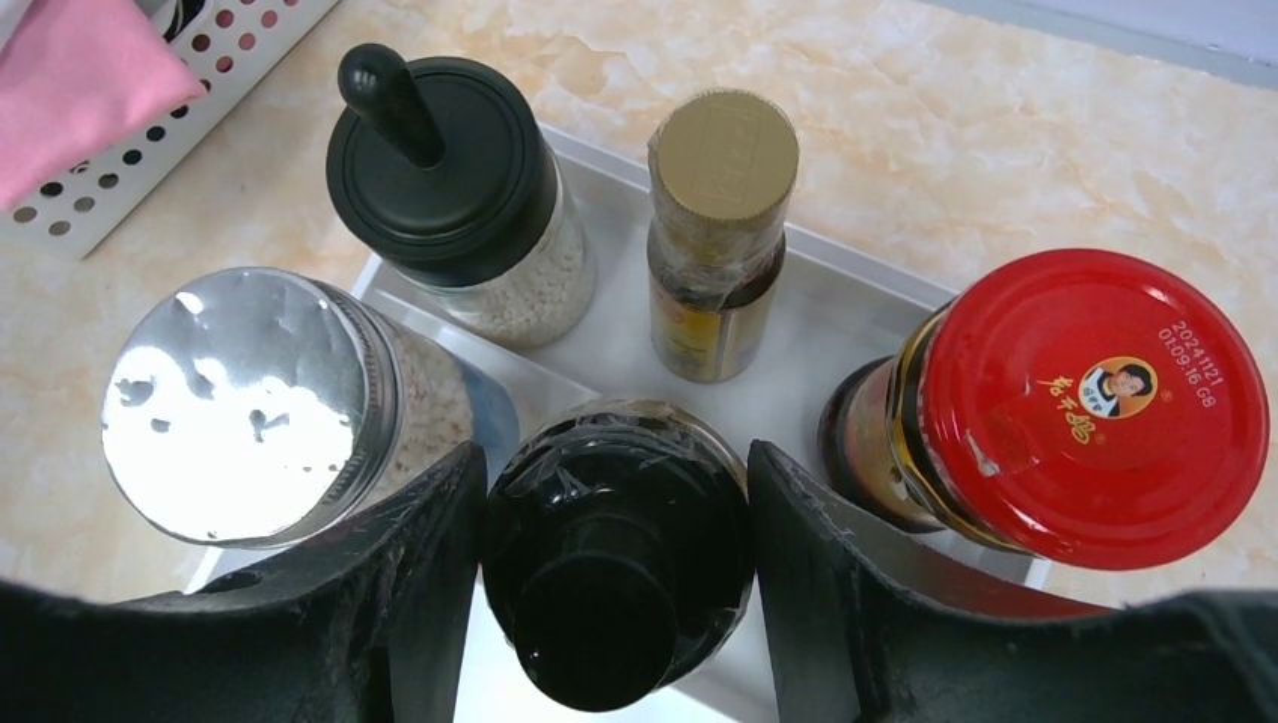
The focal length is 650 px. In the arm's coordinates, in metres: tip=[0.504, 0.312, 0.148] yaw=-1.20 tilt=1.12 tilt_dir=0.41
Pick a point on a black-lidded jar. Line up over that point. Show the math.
Black-lidded jar: at (445, 184)
Going straight down, the gripper lands at: (622, 455)
Offset right in the image ~ -0.049 m
Offset up in the image ~ 0.075 m
Image right, in the arm's axes = (cos(yaw), sin(yaw)) = (cos(-1.20), sin(-1.20)) = (0.362, -0.932)
Image up, in the arm's axes = (-sin(yaw), cos(yaw)) = (0.932, 0.362)
Move = offset right * image right + offset up * image up = -0.049 * (0.362, -0.932) + 0.075 * (0.932, 0.362) = (0.052, 0.073) m
Goal = tip + move = (0.504, 0.312) + (0.052, 0.073) = (0.556, 0.385) m
Length of the move = sqrt(0.052**2 + 0.073**2) = 0.090 m
Already lined up (within 0.02 m)? 0.090 >= 0.02, so no
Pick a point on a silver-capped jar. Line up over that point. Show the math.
Silver-capped jar: at (285, 405)
Going straight down, the gripper lands at: (622, 455)
Offset right in the image ~ -0.064 m
Offset up in the image ~ 0.007 m
Image right, in the arm's axes = (cos(yaw), sin(yaw)) = (cos(-1.20), sin(-1.20)) = (0.362, -0.932)
Image up, in the arm's axes = (-sin(yaw), cos(yaw)) = (0.932, 0.362)
Move = offset right * image right + offset up * image up = -0.064 * (0.362, -0.932) + 0.007 * (0.932, 0.362) = (-0.017, 0.062) m
Goal = tip + move = (0.504, 0.312) + (-0.017, 0.062) = (0.487, 0.374) m
Length of the move = sqrt((-0.017)**2 + 0.062**2) = 0.064 m
Already lined up (within 0.02 m)? 0.064 >= 0.02, so no
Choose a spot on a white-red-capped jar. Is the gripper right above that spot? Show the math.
White-red-capped jar: at (1054, 430)
Going straight down, the gripper lands at: (622, 455)
Offset right in the image ~ 0.087 m
Offset up in the image ~ 0.003 m
Image right, in the arm's axes = (cos(yaw), sin(yaw)) = (cos(-1.20), sin(-1.20)) = (0.362, -0.932)
Image up, in the arm's axes = (-sin(yaw), cos(yaw)) = (0.932, 0.362)
Move = offset right * image right + offset up * image up = 0.087 * (0.362, -0.932) + 0.003 * (0.932, 0.362) = (0.034, -0.080) m
Goal = tip + move = (0.504, 0.312) + (0.034, -0.080) = (0.538, 0.232) m
Length of the move = sqrt(0.034**2 + (-0.080)**2) = 0.087 m
Lined up (within 0.02 m)? 0.087 >= 0.02, so no
